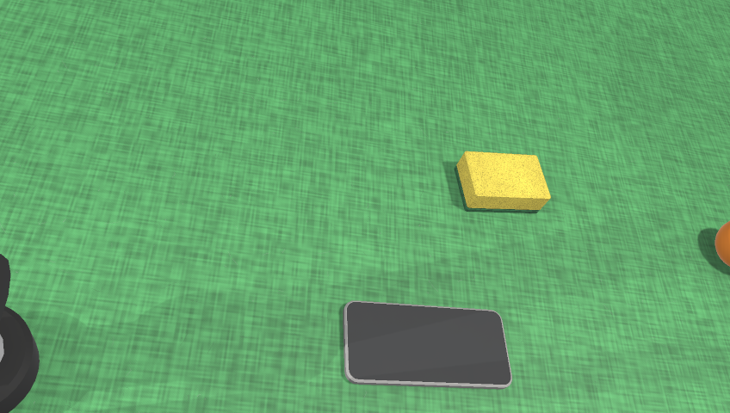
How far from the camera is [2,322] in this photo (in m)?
0.438

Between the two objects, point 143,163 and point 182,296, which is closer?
point 182,296

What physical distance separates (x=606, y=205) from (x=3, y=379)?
0.600m

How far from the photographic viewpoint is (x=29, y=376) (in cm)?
43.7

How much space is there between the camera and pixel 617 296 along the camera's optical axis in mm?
638

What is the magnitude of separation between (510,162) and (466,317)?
0.595ft

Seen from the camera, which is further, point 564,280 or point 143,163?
point 564,280

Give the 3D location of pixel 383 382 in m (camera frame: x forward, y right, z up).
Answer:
(0.516, 0.015, -0.145)

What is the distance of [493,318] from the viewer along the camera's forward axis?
57.5cm

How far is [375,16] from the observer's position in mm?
776

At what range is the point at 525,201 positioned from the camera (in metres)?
0.644

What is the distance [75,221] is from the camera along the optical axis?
1.736 ft

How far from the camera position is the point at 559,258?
2.115ft

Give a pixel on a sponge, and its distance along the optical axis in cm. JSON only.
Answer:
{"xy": [501, 182], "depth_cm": 63.6}

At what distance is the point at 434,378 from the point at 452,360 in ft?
0.080

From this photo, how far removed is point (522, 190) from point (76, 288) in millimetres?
423

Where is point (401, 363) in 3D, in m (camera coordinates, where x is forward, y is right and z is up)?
(0.528, 0.031, -0.133)

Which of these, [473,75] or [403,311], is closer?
[403,311]

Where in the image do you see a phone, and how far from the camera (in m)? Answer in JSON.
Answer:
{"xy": [424, 346], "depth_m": 0.542}
